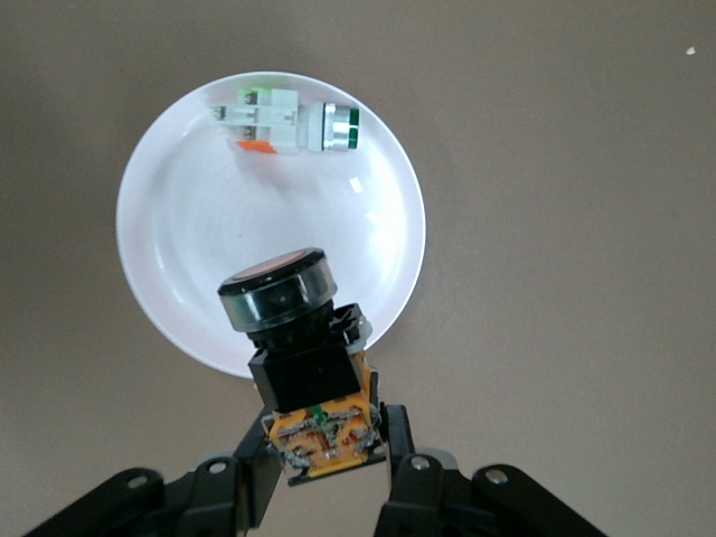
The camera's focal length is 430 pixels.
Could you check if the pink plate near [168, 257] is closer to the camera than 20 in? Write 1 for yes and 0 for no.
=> 1
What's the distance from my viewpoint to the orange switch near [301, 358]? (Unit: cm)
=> 12.9 cm.
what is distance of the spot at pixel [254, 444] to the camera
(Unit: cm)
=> 13.1 cm.
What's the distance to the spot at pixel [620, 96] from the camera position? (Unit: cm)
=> 27.2 cm.
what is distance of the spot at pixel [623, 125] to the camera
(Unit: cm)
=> 27.5 cm.
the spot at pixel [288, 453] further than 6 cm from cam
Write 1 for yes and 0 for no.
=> 1
